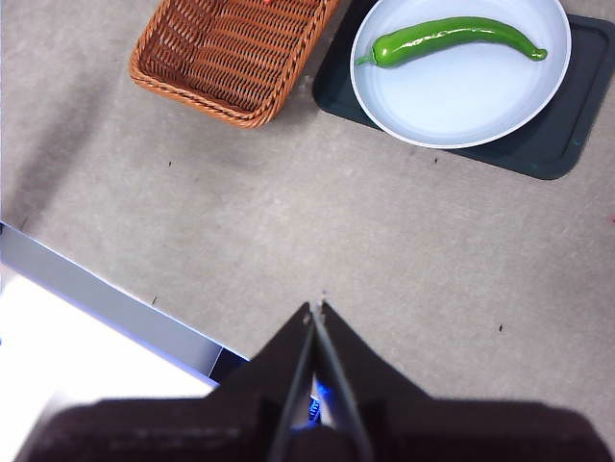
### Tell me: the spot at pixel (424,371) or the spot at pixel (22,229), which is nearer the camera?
The spot at pixel (424,371)

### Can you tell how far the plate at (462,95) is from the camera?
Approximately 16.7in

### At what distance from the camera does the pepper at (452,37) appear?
Approximately 16.5in

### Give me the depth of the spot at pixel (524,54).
Approximately 16.2in

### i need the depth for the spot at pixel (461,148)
Approximately 16.3in

